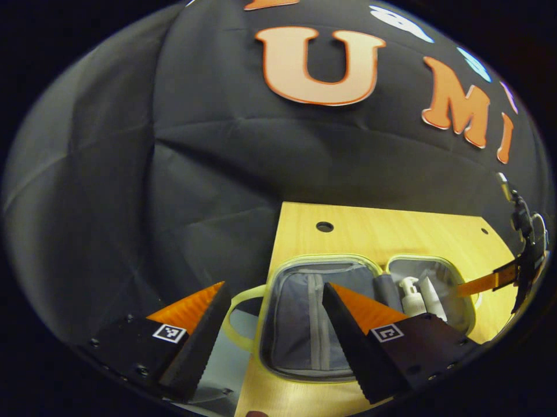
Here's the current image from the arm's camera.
z offset the spot at pixel (x=157, y=160) from the spot at pixel (x=373, y=110): 112 mm
relative depth the spot at pixel (x=332, y=195) wrt the spot at pixel (x=294, y=323): 389 mm
nearest to cam (the spot at pixel (x=305, y=125)|the spot at pixel (x=223, y=165)): the spot at pixel (x=305, y=125)
the spot at pixel (x=253, y=151) depth value: 528 mm
